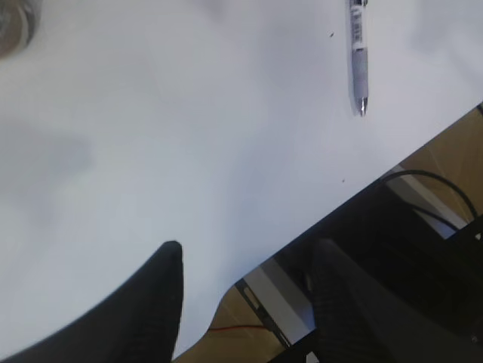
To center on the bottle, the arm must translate left.
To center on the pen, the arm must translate right.
